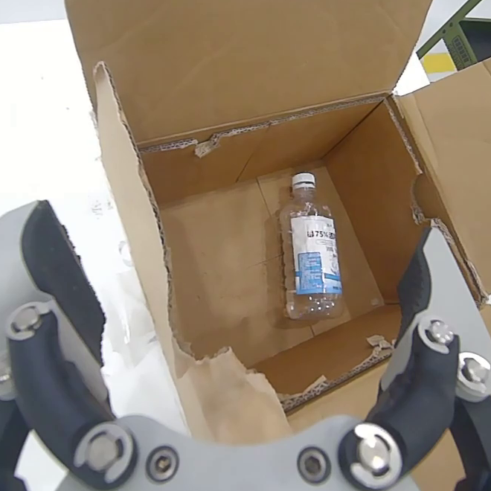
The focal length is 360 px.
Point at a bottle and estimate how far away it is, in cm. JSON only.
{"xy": [312, 268], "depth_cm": 38.8}
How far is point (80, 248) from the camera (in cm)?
41.0
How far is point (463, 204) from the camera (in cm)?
35.8
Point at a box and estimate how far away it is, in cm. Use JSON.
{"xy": [222, 88], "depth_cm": 28.4}
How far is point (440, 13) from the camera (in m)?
1.685
